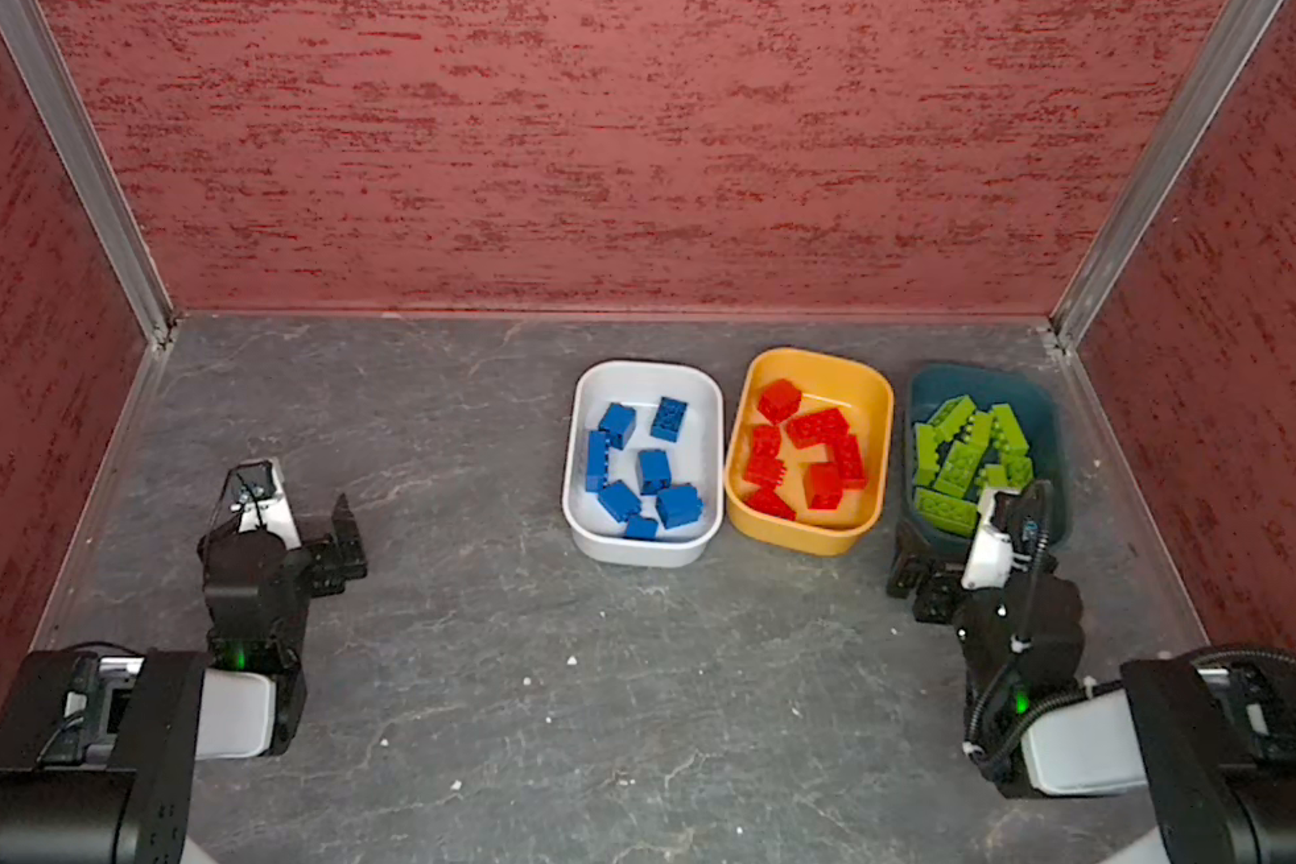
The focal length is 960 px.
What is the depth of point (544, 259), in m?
1.203
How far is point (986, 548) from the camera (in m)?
0.823
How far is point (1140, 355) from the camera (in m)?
1.135
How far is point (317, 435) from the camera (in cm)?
112.2
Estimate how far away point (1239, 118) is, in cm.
97.3
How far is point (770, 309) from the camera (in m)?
1.275
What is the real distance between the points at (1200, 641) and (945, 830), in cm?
39.7
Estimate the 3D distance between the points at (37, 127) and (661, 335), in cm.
74.3
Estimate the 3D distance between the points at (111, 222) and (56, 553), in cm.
38.9
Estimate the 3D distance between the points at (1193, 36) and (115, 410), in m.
1.289
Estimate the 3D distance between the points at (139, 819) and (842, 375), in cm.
87.8
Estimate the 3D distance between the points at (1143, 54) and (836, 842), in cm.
84.5
